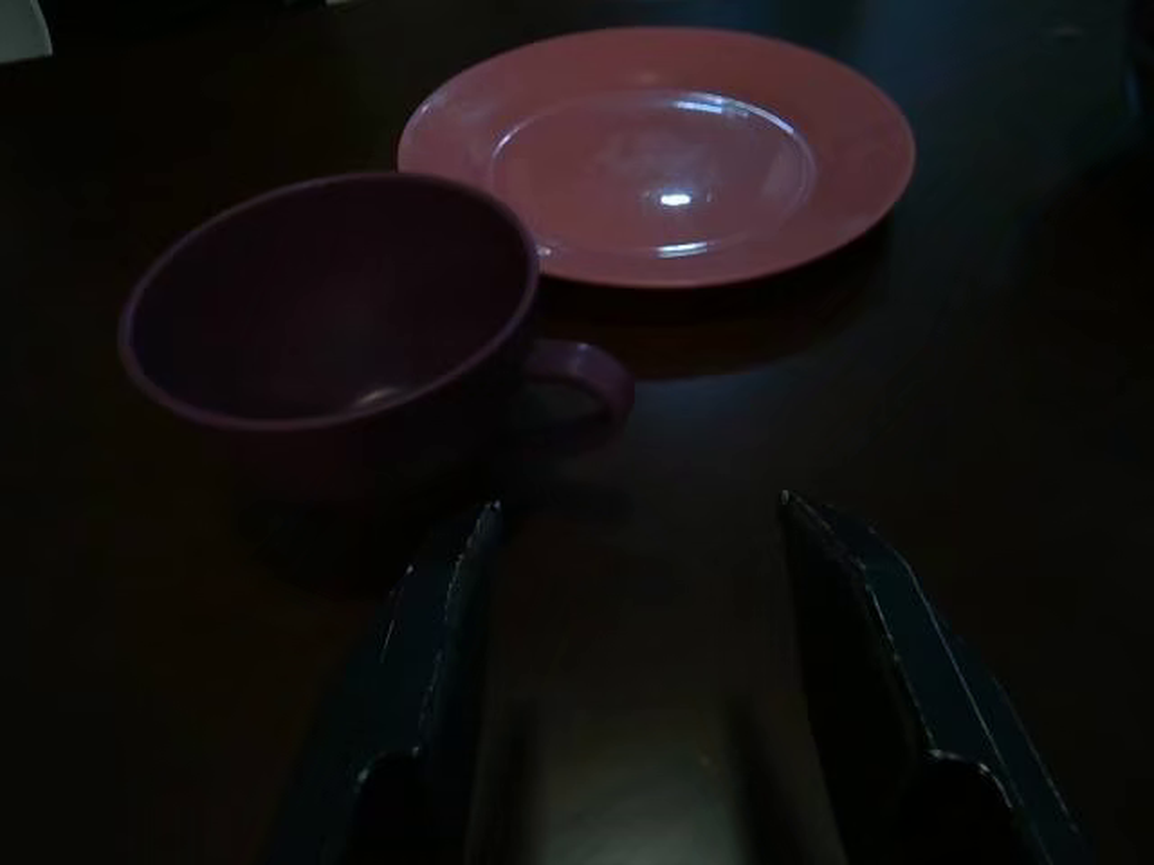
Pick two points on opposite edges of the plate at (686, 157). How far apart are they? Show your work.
True span ≈ 21.3 cm
Edge pixels: (397, 157), (913, 157)
Apparent span = 913 - 397 = 516 px
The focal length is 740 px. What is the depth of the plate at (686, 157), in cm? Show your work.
Distance = focal length × true span / apparent span = 740 × 21.3 / 516 = 30.5 cm
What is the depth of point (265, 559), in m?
0.201
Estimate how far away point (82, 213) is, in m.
0.332
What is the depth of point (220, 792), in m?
0.163
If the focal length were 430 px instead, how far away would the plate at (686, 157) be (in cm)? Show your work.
Distance = focal length × true span / apparent span = 430 × 21.3 / 516 = 17.8 cm
